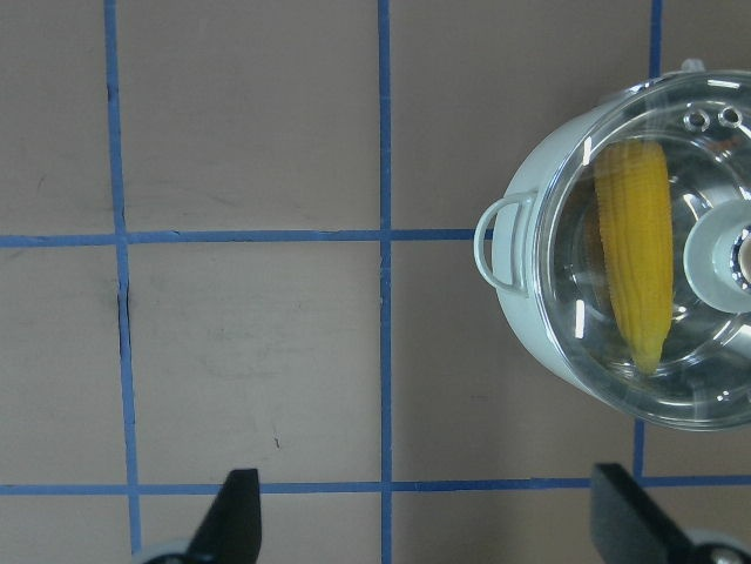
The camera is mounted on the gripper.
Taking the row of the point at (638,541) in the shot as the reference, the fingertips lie above it.
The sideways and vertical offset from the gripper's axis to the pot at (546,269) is 9.9 cm to the right and 4.5 cm up.
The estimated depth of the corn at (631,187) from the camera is 39.9 cm.
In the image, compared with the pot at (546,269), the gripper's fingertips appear lower.
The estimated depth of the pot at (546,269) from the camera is 36.2 cm.
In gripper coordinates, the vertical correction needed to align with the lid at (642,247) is 5.9 cm up.
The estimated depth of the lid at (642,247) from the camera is 40.4 cm.
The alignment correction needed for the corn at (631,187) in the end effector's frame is 17.4 cm to the right and 10.3 cm up.
